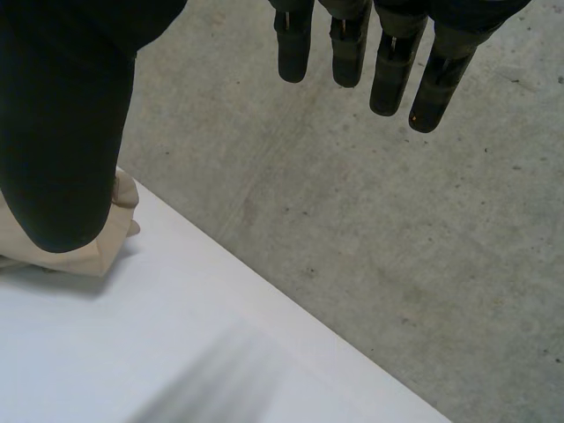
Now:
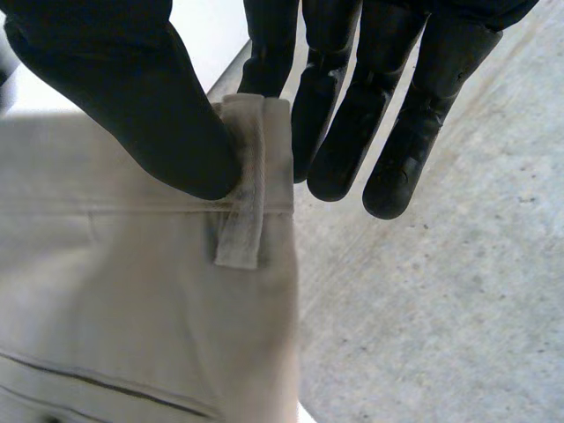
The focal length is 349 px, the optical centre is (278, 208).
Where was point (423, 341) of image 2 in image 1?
[357, 196]
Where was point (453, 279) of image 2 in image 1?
[381, 134]
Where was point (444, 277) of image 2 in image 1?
[372, 133]
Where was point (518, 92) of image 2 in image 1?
out of view
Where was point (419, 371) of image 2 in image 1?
[355, 223]
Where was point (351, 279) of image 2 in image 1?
[286, 151]
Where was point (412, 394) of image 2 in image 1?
[351, 244]
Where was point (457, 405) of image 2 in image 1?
[389, 246]
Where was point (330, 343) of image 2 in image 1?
[275, 214]
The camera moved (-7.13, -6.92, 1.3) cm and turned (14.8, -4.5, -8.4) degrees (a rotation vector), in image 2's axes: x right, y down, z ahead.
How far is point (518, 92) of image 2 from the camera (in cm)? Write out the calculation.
In image 1: out of view, so can't triangulate
Depth ≈ 66.2 cm
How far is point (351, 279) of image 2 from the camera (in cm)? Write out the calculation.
In image 1: (286, 151)
Lens distortion: small
With the camera's turn undone = (286, 151) rotated by (-14.8, 4.5, 8.4) degrees = (315, 245)
Disparity in x = 315 - 351 = -36 px
Pixels from centre = 315 - 278 = 37 px
Depth = (focal length * move right - pixels from centre * move ahead) / disparity = (349 * (-7.13) - 37 * 1.3) / (-36) = (-2488.37 - 48.1) / (-36) = -2536.47 / (-36) = 70.5 cm
